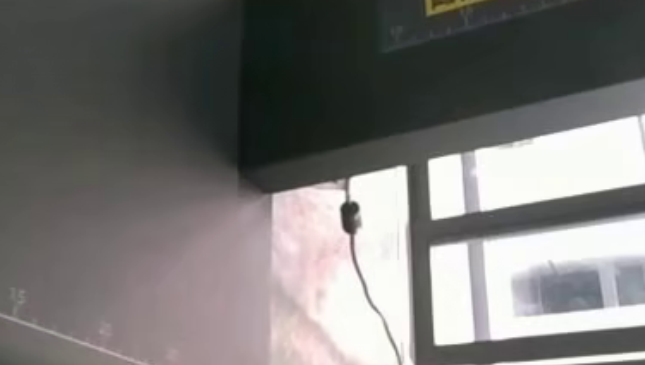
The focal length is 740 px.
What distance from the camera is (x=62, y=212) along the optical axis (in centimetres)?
28.4

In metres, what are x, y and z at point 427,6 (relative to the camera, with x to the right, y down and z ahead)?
(0.055, -0.094, 0.415)

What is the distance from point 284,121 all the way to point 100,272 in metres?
0.16

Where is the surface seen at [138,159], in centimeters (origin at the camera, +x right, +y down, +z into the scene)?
(-8.6, -1.1, 33.9)

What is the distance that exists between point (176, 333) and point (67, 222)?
0.272 ft

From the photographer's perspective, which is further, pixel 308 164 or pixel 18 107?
pixel 308 164

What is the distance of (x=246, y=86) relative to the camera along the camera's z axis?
1.473 ft

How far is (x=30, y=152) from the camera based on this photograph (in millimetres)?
275

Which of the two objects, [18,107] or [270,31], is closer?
[18,107]

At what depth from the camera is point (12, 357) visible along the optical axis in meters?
0.25

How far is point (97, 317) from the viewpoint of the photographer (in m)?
0.29

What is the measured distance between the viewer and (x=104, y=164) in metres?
0.32

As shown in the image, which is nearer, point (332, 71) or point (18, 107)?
point (18, 107)

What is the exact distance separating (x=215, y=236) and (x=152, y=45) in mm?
103

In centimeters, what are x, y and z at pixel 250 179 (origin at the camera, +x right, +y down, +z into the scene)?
(-4.3, -0.1, 43.6)

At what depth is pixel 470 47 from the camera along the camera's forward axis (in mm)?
395

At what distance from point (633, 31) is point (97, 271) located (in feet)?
0.87

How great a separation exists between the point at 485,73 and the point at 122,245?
0.20 meters

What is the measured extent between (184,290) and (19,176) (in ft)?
0.36

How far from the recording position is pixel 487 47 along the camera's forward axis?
0.39 metres

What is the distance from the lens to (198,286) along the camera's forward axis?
366 mm
